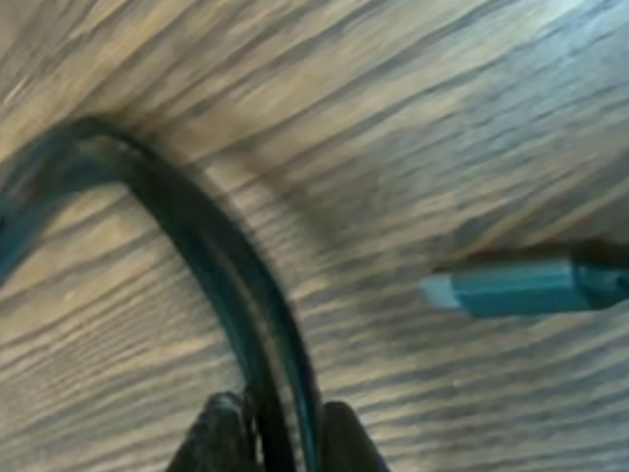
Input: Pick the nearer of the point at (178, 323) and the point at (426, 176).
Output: The point at (426, 176).
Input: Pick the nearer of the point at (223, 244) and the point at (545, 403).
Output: The point at (545, 403).
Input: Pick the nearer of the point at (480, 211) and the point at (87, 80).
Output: The point at (480, 211).
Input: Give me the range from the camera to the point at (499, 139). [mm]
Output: 117 mm.
